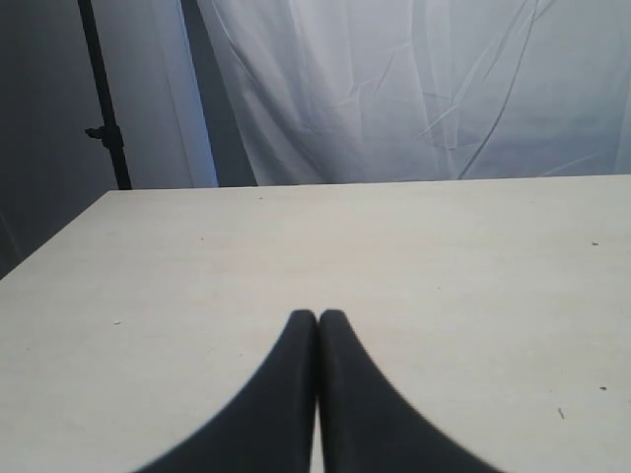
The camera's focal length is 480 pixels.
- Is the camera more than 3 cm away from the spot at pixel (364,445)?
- Yes
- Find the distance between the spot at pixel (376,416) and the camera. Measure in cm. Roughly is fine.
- 7 cm
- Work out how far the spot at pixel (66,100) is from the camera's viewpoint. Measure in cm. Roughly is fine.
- 93 cm
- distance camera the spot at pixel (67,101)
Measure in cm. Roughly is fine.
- 93 cm
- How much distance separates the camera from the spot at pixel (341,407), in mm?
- 75 mm
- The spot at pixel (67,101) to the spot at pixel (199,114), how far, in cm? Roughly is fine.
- 24 cm
